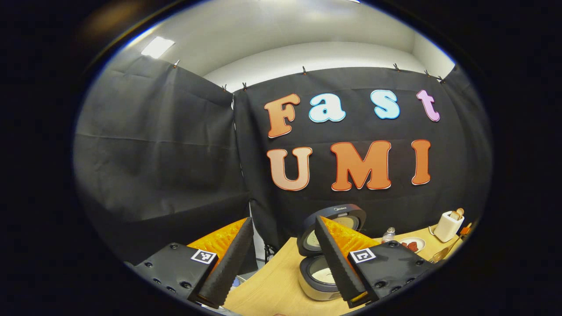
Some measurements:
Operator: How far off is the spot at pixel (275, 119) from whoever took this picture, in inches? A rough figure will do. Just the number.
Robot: 38
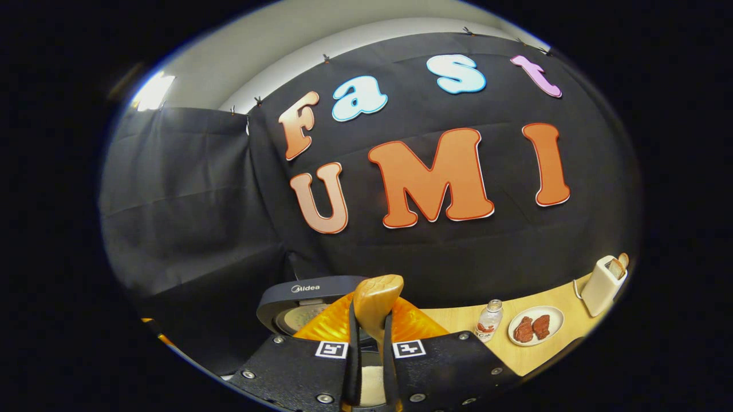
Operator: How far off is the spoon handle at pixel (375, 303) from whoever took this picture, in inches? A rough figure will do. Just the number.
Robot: 4
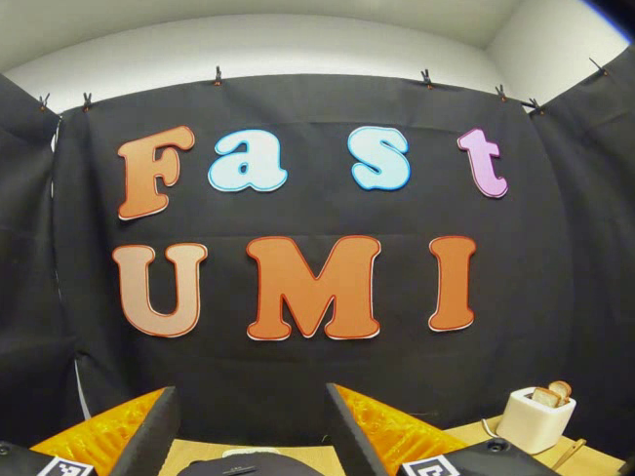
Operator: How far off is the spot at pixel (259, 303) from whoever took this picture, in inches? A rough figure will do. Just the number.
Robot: 25
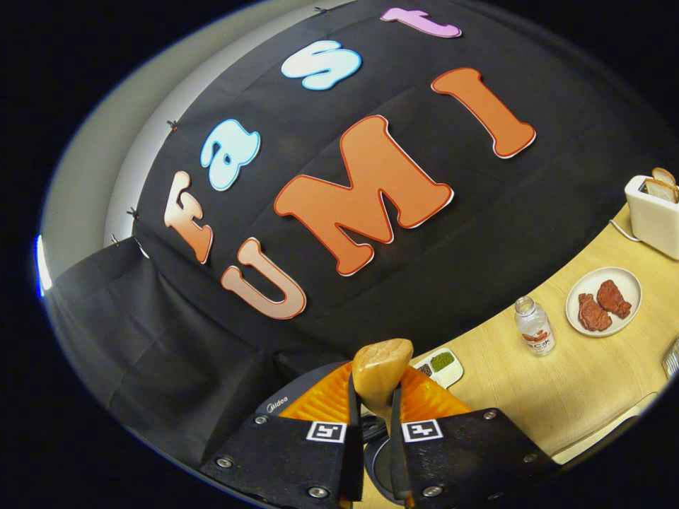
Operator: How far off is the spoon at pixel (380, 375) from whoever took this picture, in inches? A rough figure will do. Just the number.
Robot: 4
